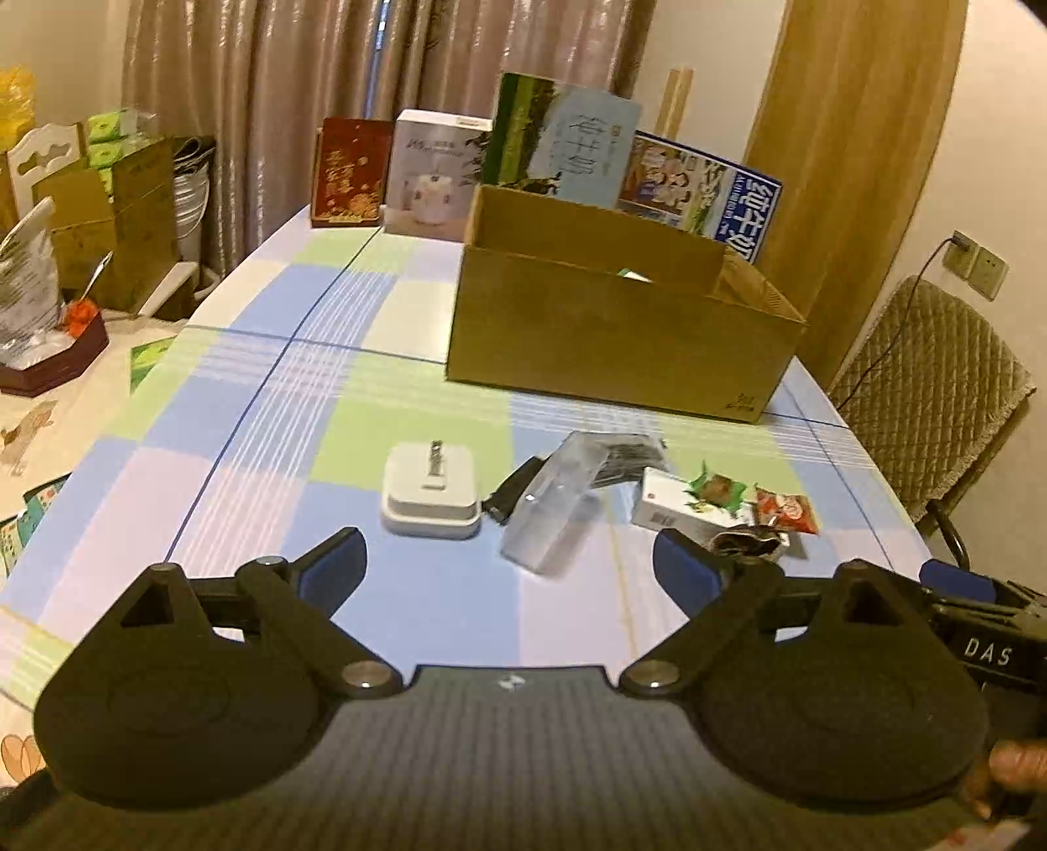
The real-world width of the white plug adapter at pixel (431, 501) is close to 62 millimetres.
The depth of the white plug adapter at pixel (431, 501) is 294 millimetres.
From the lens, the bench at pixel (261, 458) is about 324 millimetres away.
